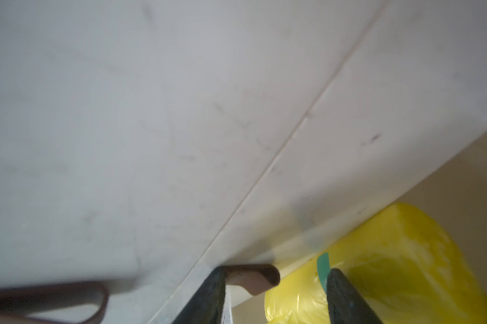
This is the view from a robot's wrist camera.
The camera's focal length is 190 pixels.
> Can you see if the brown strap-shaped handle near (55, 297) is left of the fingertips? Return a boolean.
True
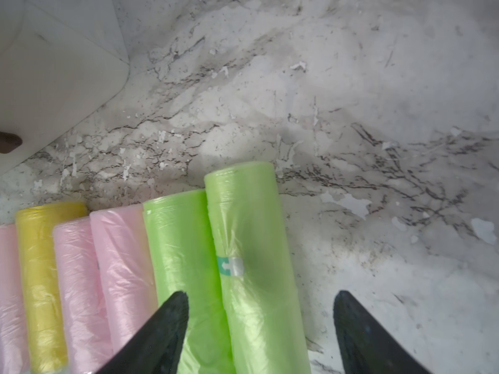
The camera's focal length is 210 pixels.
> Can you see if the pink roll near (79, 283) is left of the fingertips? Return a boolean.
True
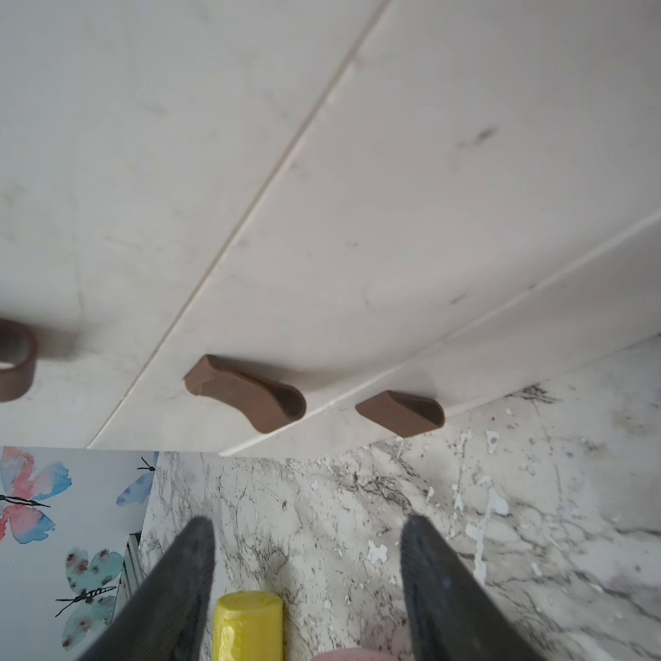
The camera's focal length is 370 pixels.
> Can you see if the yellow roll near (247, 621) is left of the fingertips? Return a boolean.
True
